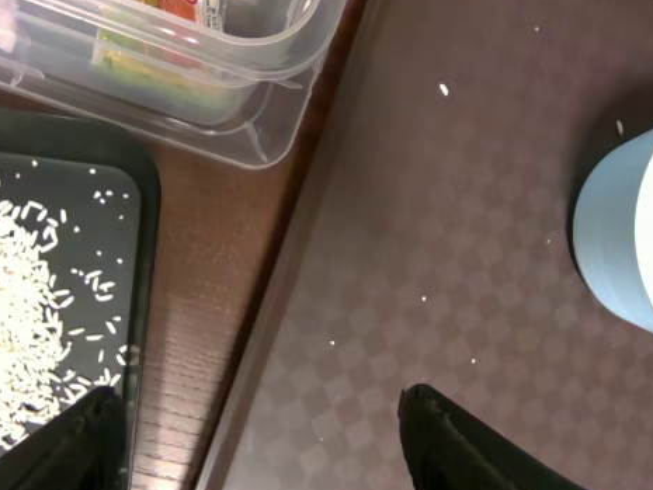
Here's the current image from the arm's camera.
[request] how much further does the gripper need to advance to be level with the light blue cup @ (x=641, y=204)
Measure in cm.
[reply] 11.2 cm
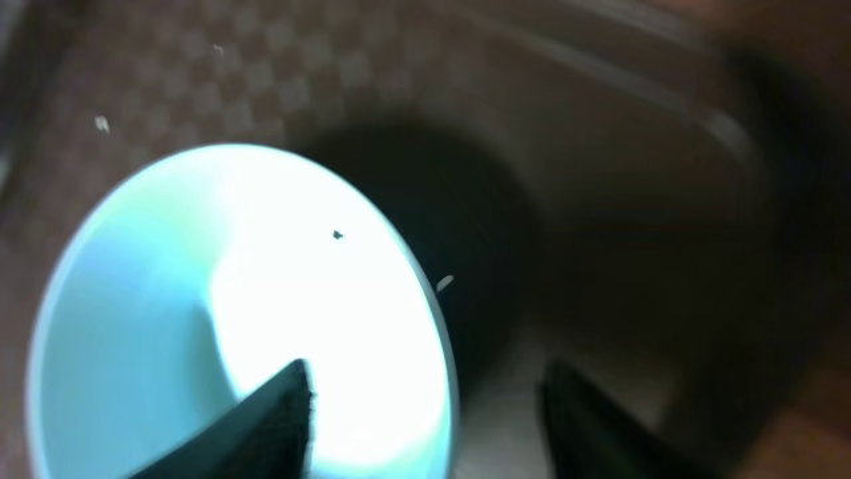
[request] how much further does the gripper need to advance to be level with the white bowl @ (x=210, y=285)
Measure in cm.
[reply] 5.3 cm
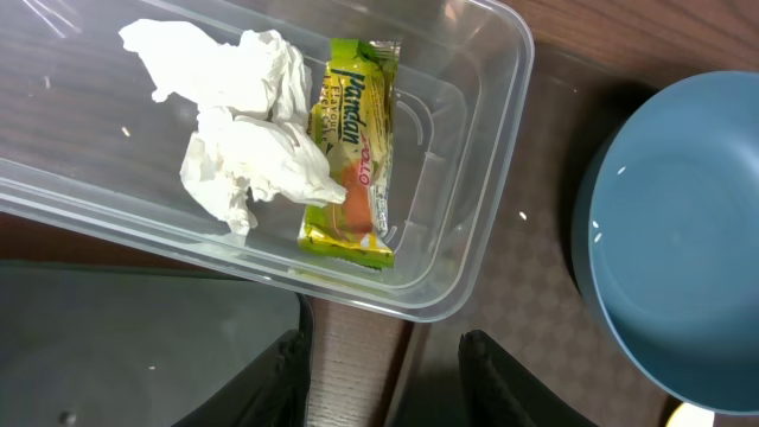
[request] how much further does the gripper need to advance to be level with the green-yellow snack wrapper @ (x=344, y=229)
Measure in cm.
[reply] 12.3 cm
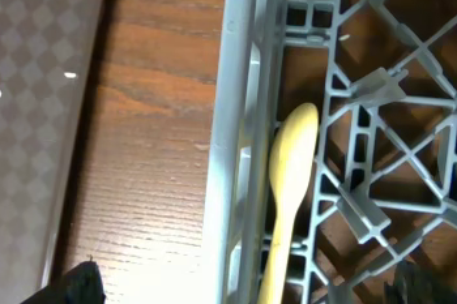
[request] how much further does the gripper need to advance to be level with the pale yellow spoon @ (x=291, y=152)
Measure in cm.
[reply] 11.6 cm
